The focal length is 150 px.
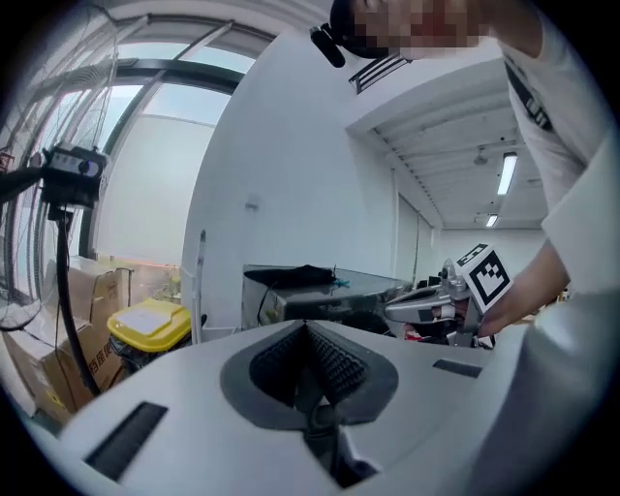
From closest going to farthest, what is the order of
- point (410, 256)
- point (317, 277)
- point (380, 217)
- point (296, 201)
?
point (317, 277)
point (296, 201)
point (380, 217)
point (410, 256)

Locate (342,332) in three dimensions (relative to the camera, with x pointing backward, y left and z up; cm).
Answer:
(-8.7, -2.2, -5.4)

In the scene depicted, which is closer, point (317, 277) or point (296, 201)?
point (317, 277)

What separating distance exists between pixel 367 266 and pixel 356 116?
1610 mm

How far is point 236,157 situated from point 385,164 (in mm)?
1914

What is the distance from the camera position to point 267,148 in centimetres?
87.9

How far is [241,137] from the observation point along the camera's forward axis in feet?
2.543

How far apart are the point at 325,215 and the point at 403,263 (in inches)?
89.18

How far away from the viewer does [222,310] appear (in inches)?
30.38

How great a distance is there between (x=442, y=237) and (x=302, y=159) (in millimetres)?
5734

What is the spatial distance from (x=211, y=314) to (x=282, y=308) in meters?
0.780

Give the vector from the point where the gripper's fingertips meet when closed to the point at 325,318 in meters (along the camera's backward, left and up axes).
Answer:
(-0.159, -0.024, -0.081)

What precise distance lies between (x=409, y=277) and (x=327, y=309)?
133.00 inches

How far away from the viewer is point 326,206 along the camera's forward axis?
3.866ft

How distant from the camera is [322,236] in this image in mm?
1161

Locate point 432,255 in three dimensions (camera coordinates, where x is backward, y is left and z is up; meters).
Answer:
(-4.237, -4.333, -0.207)

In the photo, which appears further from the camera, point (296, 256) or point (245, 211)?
point (296, 256)

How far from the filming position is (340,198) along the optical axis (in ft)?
4.135

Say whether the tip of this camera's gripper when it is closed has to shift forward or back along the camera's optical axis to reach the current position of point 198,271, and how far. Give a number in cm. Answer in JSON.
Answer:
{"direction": "forward", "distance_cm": 30.0}

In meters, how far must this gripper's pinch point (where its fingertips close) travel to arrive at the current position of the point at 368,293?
0.283

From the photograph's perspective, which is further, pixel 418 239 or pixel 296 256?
pixel 418 239

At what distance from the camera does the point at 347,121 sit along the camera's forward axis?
4.148 ft

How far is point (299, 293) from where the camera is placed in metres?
0.293

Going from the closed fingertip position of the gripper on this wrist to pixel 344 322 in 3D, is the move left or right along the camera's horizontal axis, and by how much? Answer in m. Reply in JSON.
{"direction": "right", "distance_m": 0.069}

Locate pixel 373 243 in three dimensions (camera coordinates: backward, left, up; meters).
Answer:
(-1.588, -0.737, 0.065)

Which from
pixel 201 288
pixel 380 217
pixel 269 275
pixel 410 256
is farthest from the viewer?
pixel 410 256

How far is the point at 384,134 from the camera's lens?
149.4 centimetres
